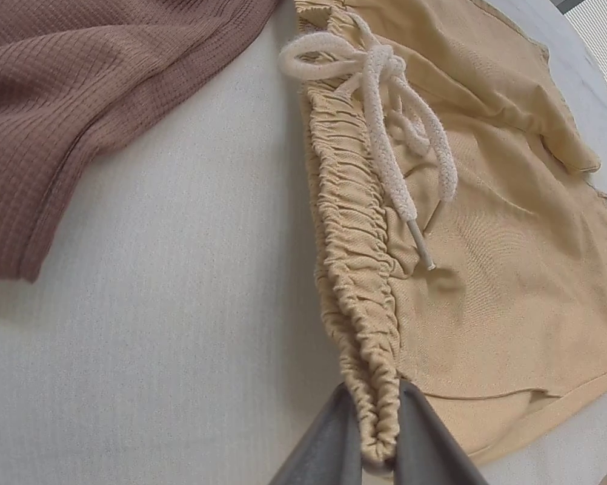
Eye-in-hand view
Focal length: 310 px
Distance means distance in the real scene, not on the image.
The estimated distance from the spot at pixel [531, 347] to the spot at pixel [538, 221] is 10.2 cm.
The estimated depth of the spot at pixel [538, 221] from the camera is 20.5 cm.
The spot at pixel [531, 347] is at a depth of 17.3 cm.
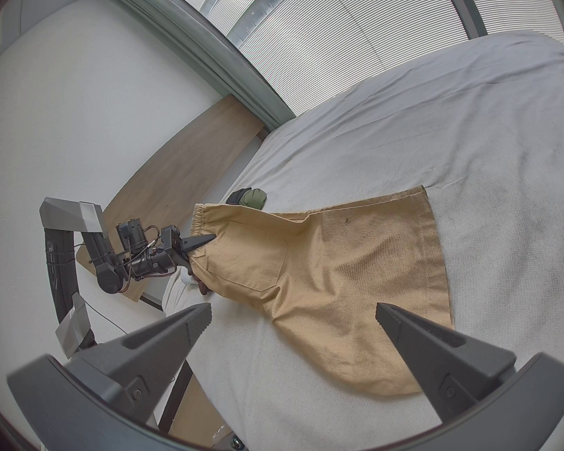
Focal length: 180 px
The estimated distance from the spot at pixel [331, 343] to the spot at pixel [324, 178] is 36.6 cm.
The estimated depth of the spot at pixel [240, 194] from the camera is 68.4 cm.
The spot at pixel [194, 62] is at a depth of 100.4 cm.
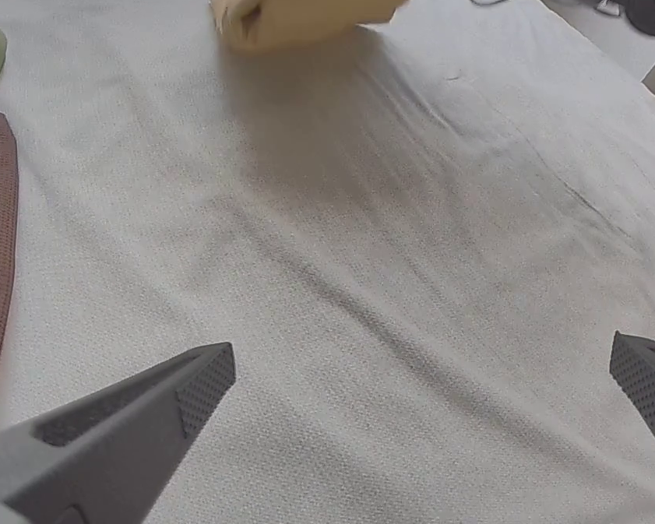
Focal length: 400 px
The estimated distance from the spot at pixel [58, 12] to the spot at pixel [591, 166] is 62.4 cm.
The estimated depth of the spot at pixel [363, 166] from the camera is 32.5 cm.
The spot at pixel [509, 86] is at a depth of 48.8 cm.
